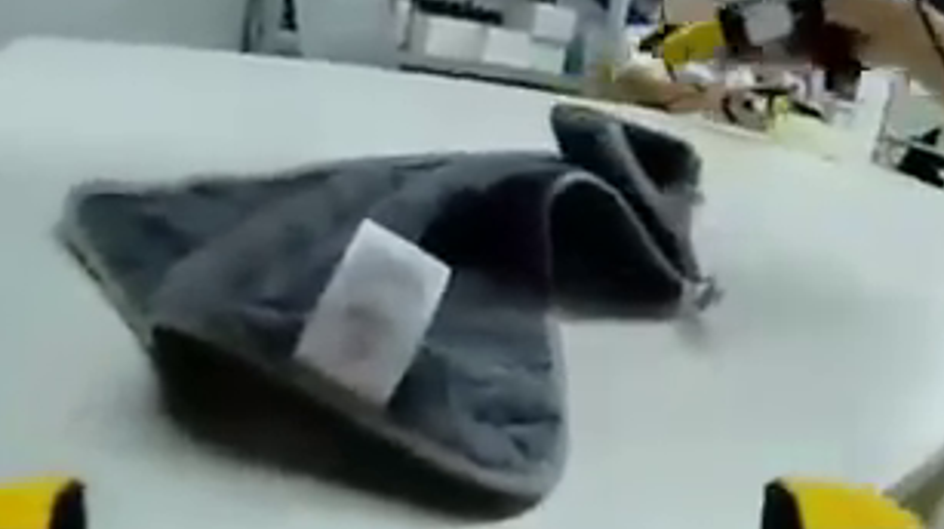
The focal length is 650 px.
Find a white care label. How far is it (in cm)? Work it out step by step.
Position in the image: (361, 339)
Edge pixels: (338, 381), (412, 243)
Size in pixels = sqrt((412 - 338)^2 + (381 - 243)^2) = 157 px
Actual size ≈ 4.7 cm
Distance from the camera = focal length * actual size / size in pixels = 650 * 4.7 / 157 = 19.5 cm
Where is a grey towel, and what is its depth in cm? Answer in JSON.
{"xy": [216, 269], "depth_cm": 21.6}
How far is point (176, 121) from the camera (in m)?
0.579
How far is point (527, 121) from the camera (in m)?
0.961
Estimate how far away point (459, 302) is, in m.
0.300
